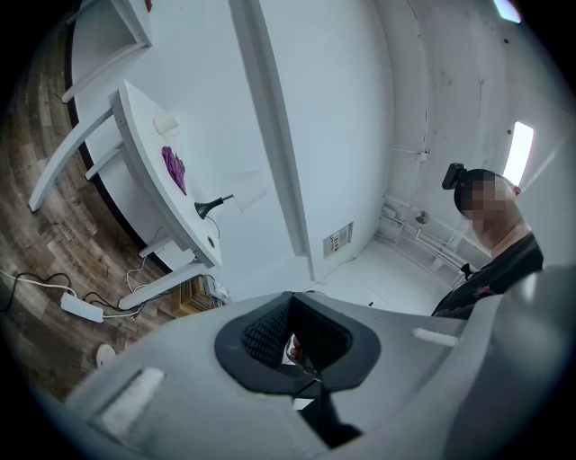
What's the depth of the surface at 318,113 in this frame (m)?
~0.842 meters
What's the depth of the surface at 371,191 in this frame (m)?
~1.651 meters
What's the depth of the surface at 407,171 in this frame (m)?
~1.435 meters
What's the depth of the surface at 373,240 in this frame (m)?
~2.428 meters
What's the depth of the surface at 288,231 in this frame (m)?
~1.434 meters
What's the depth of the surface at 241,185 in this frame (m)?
~0.629 meters
